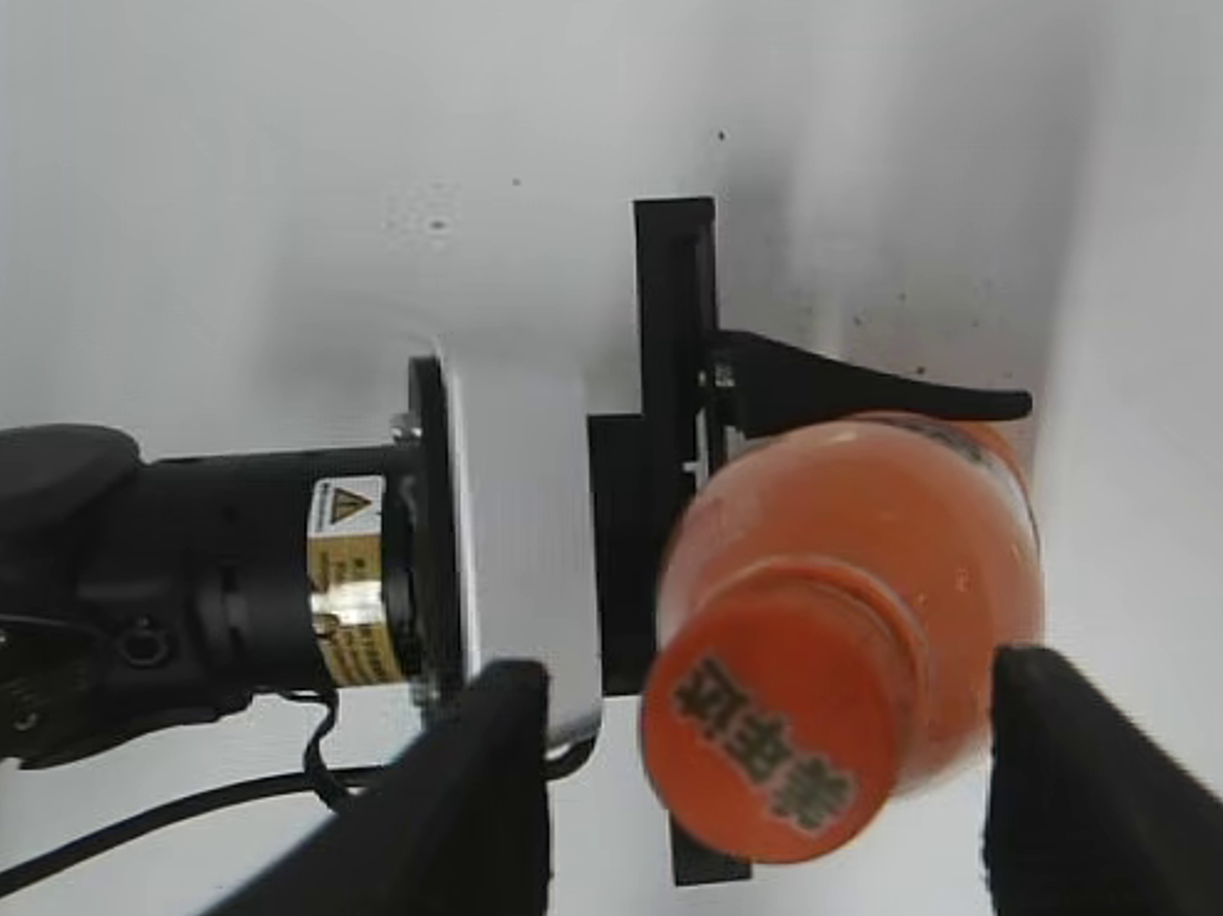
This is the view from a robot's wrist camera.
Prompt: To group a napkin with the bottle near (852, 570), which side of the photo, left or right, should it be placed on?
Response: right

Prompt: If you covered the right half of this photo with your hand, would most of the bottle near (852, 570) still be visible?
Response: no

